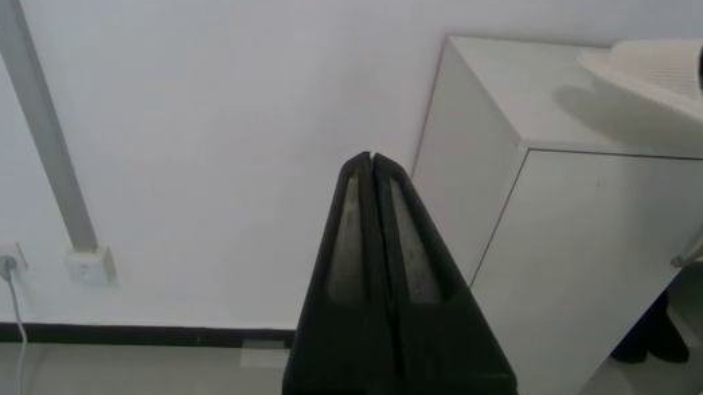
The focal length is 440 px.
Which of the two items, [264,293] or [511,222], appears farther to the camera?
[264,293]

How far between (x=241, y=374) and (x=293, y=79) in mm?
545

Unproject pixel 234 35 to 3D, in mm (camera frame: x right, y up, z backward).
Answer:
(-135, 186, -488)

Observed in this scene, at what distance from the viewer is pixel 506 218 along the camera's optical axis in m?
0.371

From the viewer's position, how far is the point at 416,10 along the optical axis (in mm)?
497

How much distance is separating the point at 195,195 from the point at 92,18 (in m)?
0.253

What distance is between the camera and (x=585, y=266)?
42.8 cm

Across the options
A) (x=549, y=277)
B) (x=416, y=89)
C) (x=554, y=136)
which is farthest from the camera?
(x=416, y=89)

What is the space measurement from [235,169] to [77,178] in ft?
0.705

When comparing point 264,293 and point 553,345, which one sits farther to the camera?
point 264,293

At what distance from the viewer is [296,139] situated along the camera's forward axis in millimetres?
571

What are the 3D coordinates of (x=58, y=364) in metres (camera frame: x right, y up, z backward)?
(-0.515, -0.294, -0.742)

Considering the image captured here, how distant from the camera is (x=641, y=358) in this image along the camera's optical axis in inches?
23.85

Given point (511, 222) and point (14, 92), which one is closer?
point (511, 222)

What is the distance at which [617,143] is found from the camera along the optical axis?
1.113ft

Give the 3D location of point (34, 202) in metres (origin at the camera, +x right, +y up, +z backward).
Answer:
(-0.445, -0.007, -0.587)

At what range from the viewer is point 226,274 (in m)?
0.704

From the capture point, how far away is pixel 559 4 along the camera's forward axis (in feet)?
1.699

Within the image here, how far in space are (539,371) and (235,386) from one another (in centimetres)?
50.5

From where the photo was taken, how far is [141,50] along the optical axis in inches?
19.08

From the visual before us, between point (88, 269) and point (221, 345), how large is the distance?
0.276 meters

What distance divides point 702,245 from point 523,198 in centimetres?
19.0

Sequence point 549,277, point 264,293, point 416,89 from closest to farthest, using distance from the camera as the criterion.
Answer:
point 549,277 < point 416,89 < point 264,293
